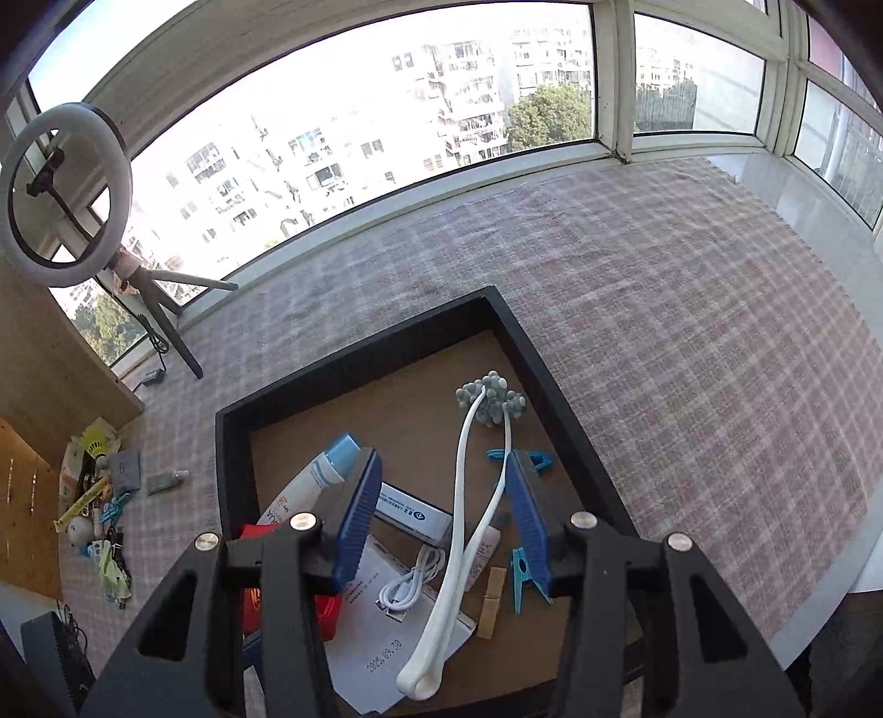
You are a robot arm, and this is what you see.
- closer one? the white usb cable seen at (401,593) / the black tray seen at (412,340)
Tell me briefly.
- The white usb cable, by the look of it.
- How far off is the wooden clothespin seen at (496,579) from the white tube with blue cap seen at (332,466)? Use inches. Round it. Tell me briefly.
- They're about 6 inches apart.
